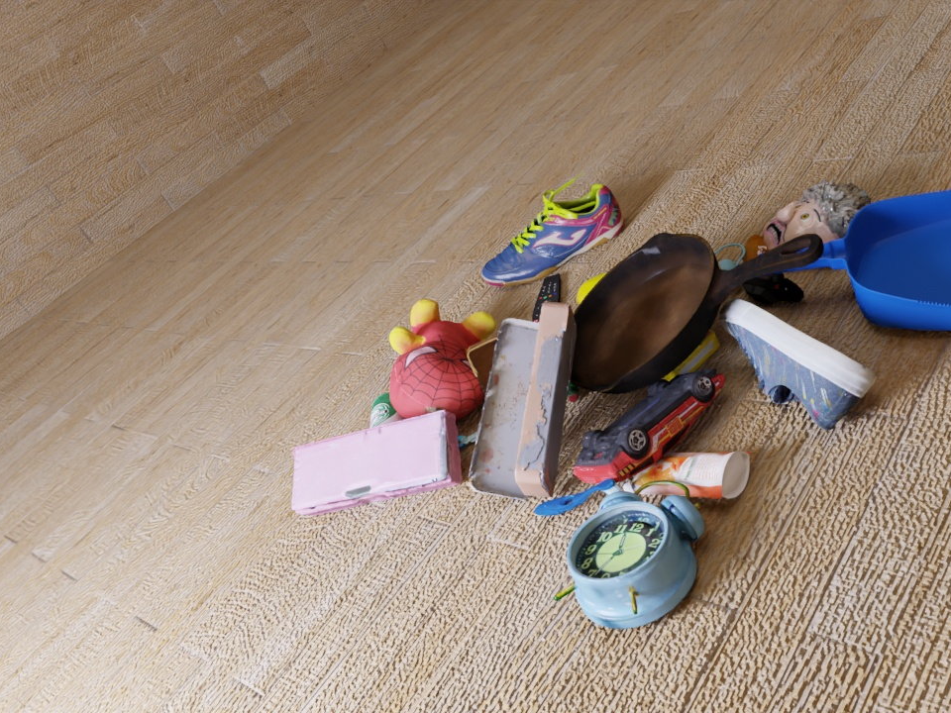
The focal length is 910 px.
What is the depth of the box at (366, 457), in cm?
111.5
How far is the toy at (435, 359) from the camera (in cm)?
121.6
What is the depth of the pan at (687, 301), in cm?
102.6
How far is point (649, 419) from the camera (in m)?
0.942
